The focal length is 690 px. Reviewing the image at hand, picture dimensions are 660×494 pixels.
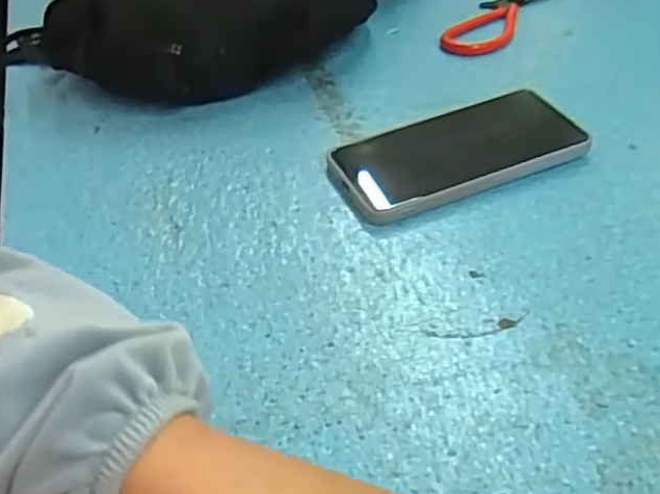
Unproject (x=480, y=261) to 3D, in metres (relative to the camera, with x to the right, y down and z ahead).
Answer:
(0.087, 0.009, 0.403)

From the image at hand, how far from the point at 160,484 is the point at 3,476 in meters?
0.051

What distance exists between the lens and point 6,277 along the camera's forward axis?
0.857 ft

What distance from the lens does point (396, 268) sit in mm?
398

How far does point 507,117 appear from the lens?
0.480 meters

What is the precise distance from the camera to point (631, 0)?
63.2 cm

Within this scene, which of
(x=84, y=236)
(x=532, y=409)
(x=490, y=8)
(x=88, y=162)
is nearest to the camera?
(x=532, y=409)

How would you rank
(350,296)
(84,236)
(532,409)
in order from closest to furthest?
1. (532,409)
2. (350,296)
3. (84,236)

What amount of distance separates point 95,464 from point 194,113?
358 mm

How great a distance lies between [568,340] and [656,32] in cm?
35.6

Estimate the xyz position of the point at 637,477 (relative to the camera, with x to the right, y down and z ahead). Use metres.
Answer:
(0.134, 0.101, 0.303)

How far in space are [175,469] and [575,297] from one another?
249mm

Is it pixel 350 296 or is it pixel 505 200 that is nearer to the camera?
pixel 350 296

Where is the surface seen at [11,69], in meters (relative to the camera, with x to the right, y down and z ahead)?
(-0.272, -0.152, 0.586)

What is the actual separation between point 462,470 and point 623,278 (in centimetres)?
15.5

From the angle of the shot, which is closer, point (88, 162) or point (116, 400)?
point (116, 400)

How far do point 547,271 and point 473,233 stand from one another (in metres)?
0.049

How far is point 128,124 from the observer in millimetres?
526

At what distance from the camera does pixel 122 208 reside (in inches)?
17.65

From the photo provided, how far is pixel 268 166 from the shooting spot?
1.557 ft

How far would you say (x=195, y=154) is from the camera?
48.7 centimetres

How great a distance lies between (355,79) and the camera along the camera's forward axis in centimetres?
55.5

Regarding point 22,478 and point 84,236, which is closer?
point 22,478
